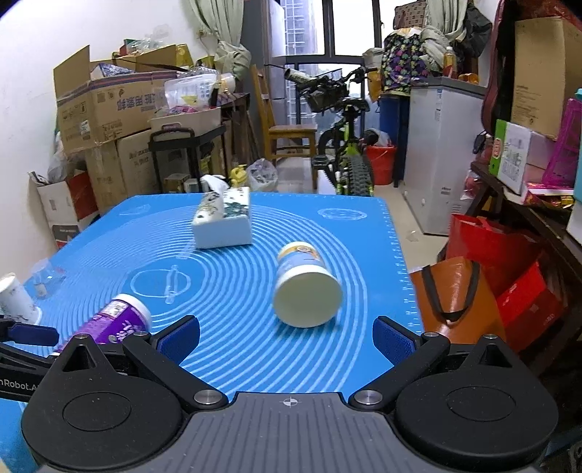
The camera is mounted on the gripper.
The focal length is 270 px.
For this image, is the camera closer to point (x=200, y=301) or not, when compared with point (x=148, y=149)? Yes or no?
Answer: yes
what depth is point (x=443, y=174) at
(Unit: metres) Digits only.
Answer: 1.104
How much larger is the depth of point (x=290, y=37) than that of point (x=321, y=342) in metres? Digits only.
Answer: 1.948
